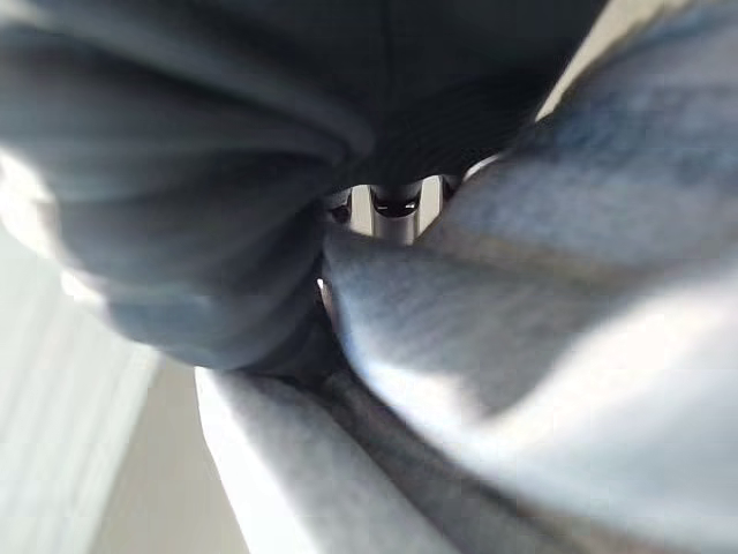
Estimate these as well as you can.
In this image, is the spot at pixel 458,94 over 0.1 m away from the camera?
no
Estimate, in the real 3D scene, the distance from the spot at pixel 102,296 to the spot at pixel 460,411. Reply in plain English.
Somewhere around 0.067 m.
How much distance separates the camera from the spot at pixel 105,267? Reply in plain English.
The spot at pixel 105,267 sits about 0.057 m away.
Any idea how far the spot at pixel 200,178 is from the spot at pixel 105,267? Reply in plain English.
Approximately 0.021 m.
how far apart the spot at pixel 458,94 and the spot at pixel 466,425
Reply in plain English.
Somewhere around 0.058 m.
